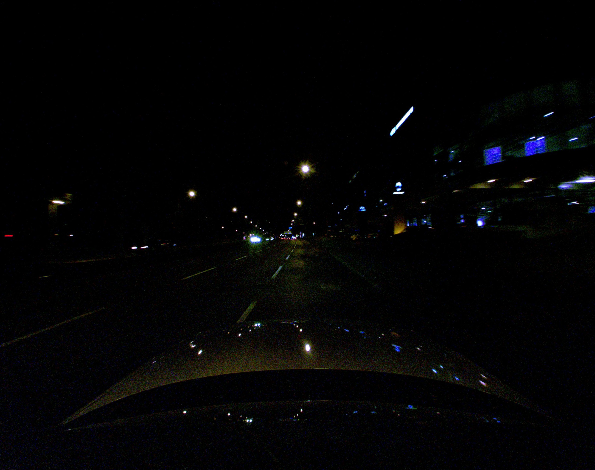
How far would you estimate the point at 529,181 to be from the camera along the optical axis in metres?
21.7

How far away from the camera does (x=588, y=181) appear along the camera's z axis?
22415 mm

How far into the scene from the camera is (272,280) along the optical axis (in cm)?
762

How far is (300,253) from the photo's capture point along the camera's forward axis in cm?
1815

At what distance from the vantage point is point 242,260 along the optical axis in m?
13.8

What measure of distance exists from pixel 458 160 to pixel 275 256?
1267 cm

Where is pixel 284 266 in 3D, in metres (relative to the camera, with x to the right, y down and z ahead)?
(-0.85, 1.59, 11.09)

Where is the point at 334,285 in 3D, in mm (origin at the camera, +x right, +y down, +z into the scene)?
(979, 1525, 6687)

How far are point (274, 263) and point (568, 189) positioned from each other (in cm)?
3600

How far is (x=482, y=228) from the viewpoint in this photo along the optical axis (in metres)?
11.4

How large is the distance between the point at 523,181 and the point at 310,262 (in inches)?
942

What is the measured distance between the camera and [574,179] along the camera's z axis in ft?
70.4

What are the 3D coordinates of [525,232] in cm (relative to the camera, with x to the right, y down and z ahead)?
(1013, -7, 1007)

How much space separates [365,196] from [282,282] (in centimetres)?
1713

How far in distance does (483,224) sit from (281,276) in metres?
11.1

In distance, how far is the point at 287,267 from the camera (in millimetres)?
10536

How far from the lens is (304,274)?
8.62 m
